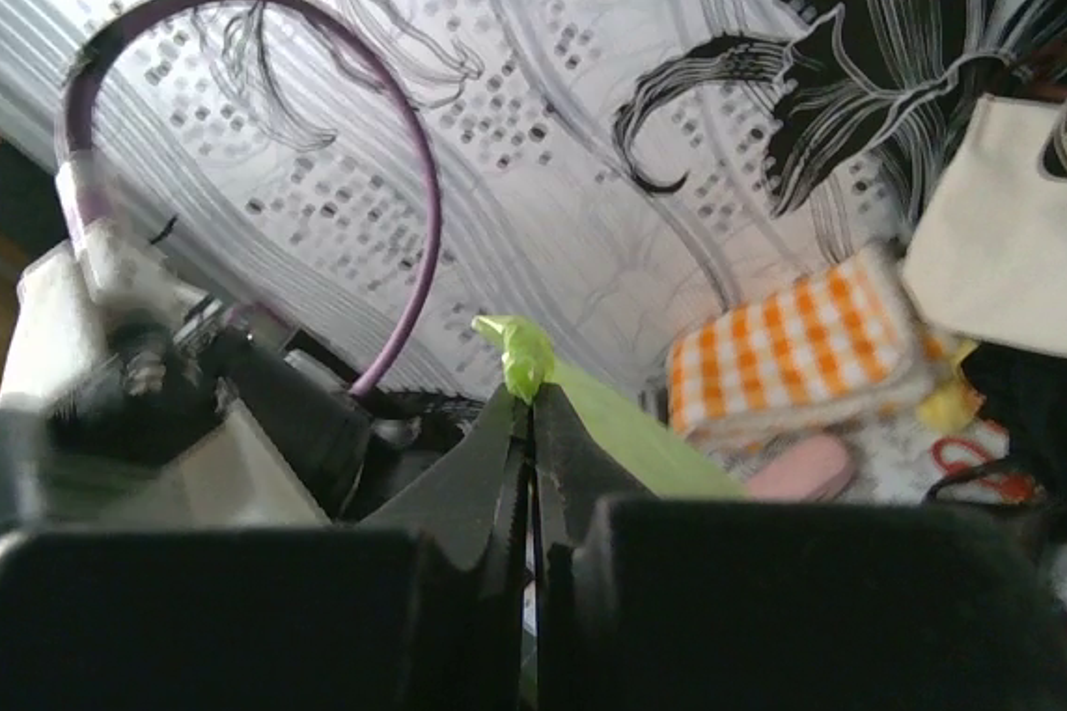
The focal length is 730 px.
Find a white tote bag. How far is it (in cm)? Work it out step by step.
Pixel: (1015, 254)
Edge pixels: (1011, 99), (1011, 346)
Size in pixels = 346 - 99 = 247 px
True size ≈ 21.4 cm
Distance = focal length × true size / size in pixels = 730 × 21.4 / 247 = 63.2 cm
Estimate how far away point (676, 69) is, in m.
0.65
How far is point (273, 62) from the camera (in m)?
0.65
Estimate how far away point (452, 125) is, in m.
0.69
